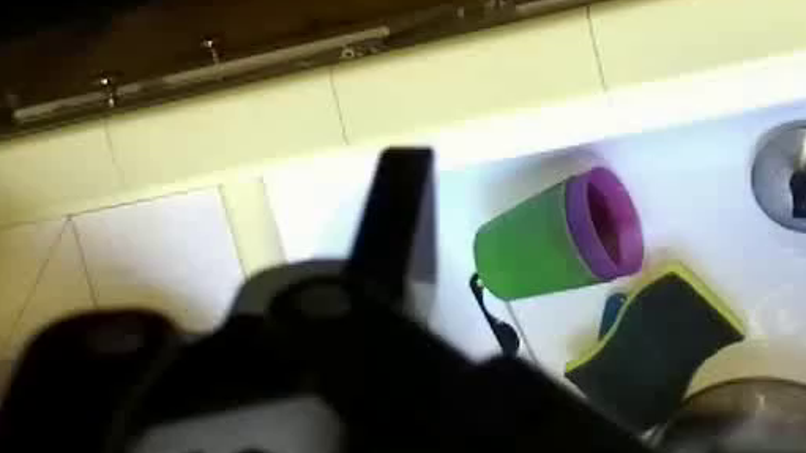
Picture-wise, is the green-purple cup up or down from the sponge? Up.
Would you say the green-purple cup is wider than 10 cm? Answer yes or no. No.
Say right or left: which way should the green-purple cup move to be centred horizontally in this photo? Left.
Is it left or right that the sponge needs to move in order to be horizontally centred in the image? Left.
